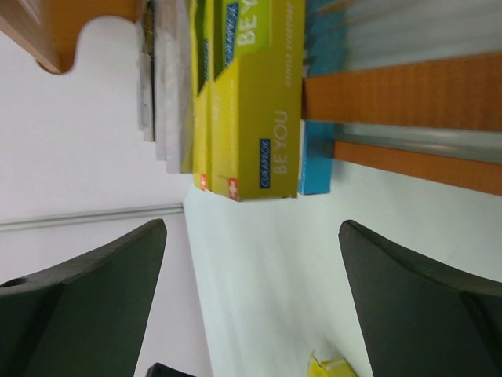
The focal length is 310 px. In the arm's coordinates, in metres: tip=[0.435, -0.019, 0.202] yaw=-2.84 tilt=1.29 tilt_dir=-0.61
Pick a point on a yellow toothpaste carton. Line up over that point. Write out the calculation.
Yellow toothpaste carton: at (201, 13)
Spot straight below the gripper: (469, 209)
Error right in the picture ≈ -0.047 m
Error up in the picture ≈ 0.124 m
Picture right, in the arm's axes = (cos(yaw), sin(yaw)) = (cos(-2.84), sin(-2.84)) = (-0.955, -0.297)
Picture up, in the arm's axes = (-sin(yaw), cos(yaw)) = (0.297, -0.955)
Move = error right · picture right + error up · picture up = -0.047 · (-0.955, -0.297) + 0.124 · (0.297, -0.955) = (0.082, -0.104) m
New position = tip + move = (0.435, -0.019) + (0.082, -0.104) = (0.517, -0.123) m
Distance to move = √(0.082² + (-0.104)²) = 0.132 m
Lined up already (within 0.02 m)? 0.132 ≥ 0.02, so no
